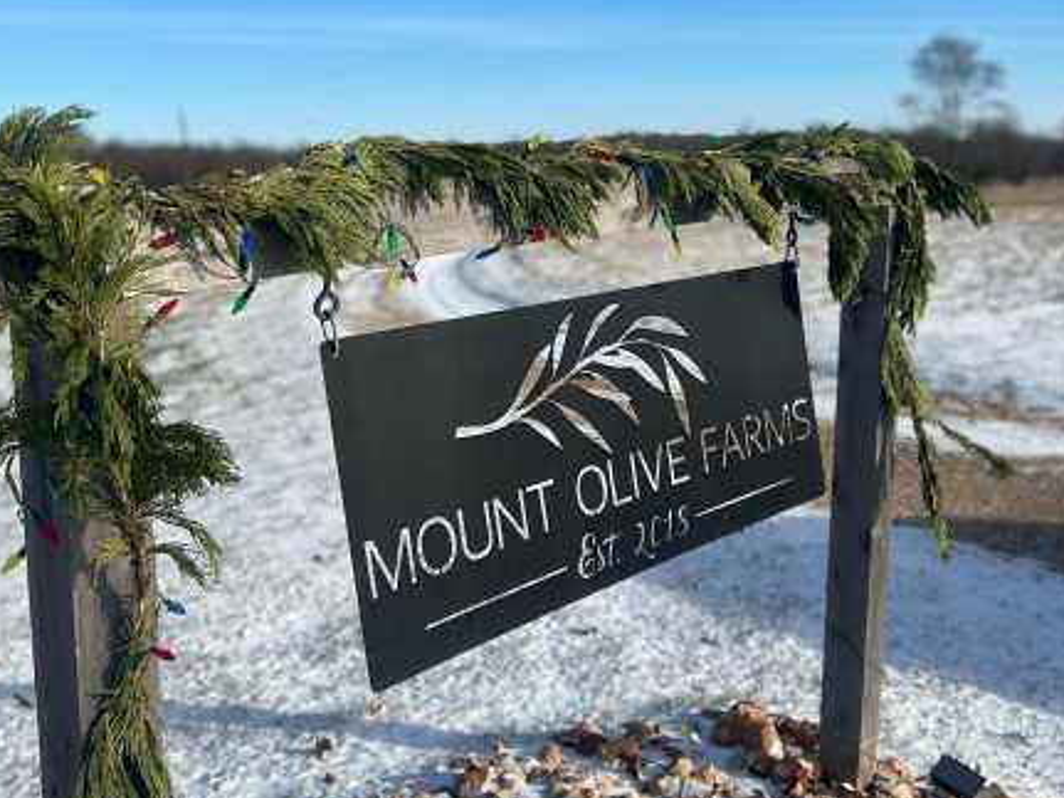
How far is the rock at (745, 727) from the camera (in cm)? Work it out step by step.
Endpoints: (715, 733), (780, 733)
Real size ≈ 21.7 cm
Size in the image = 780 − 715 = 65 px
Focal length ≈ 1220 px
Distance = focal length × real size ÷ size in the image = 1220 × 21.7 ÷ 65 = 407.3 cm
